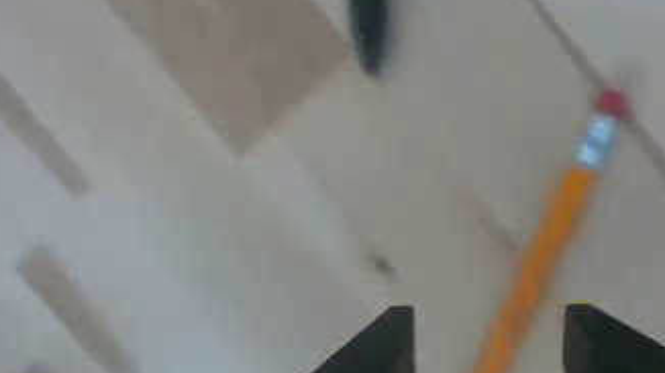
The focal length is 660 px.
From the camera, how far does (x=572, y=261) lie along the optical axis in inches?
6.55

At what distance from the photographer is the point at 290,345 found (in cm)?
20.1

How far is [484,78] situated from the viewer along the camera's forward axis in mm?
166

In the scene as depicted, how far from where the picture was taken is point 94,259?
0.721 ft

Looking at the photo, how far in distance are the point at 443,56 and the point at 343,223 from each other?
0.054m

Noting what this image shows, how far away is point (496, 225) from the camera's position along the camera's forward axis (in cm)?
17.2

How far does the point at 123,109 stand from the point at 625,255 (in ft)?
0.486

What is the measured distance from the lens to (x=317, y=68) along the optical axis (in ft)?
0.596

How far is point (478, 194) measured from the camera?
0.172 m

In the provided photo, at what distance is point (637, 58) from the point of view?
0.499 feet

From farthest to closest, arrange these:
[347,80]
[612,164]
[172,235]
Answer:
[172,235], [347,80], [612,164]

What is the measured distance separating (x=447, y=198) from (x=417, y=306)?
3.3 centimetres

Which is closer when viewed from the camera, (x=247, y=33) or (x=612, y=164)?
(x=612, y=164)

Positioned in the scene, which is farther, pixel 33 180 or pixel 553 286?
pixel 33 180

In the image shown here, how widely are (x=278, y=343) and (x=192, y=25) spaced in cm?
9.5

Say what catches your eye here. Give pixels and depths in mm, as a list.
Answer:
- thin orange wooden pencil (519, 306): 173 mm

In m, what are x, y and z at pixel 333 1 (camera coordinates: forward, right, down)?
(0.177, 0.001, -0.048)

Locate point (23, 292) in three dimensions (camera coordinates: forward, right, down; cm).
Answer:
(23.3, -10.1, 3.5)
